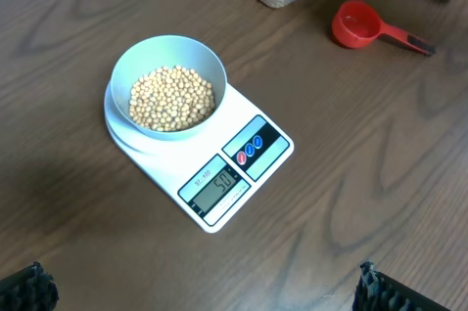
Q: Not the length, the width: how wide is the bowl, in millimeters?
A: around 120 mm
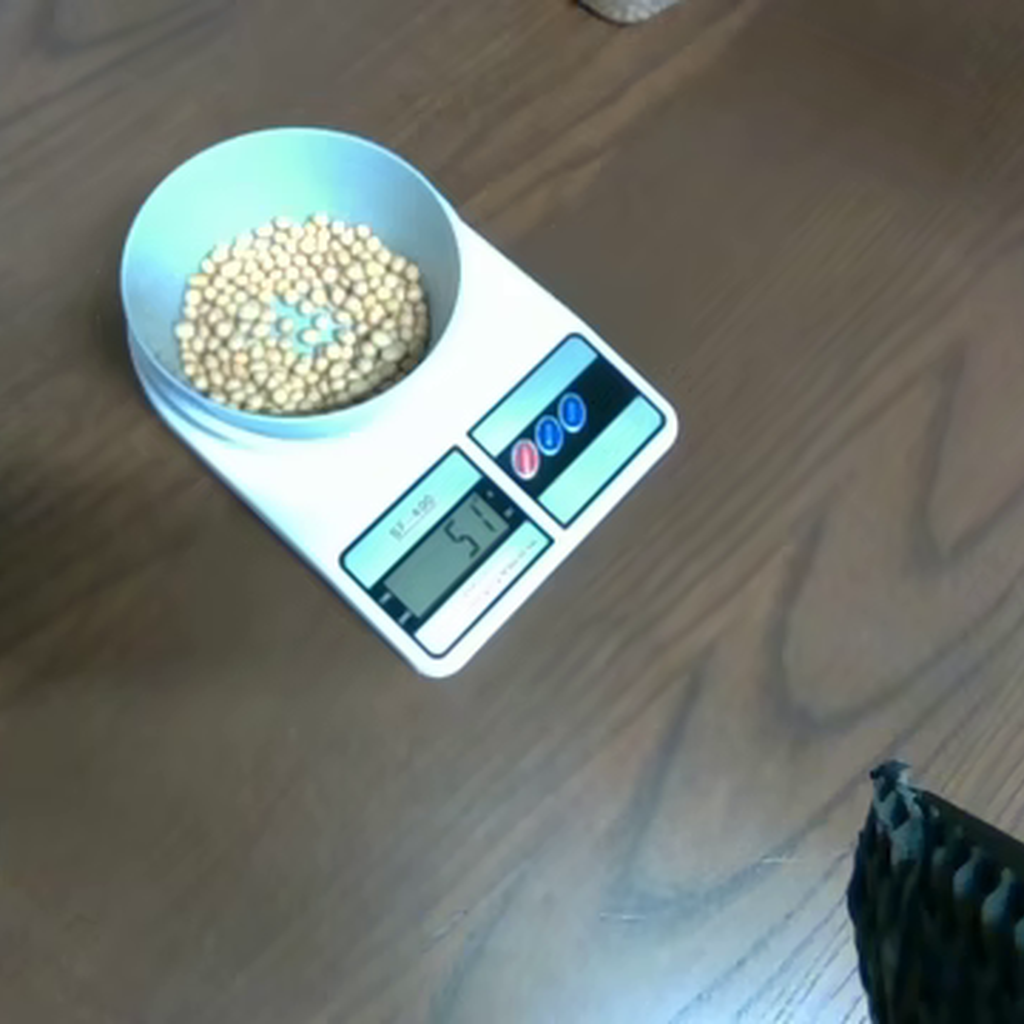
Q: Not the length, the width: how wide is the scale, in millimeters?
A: around 207 mm
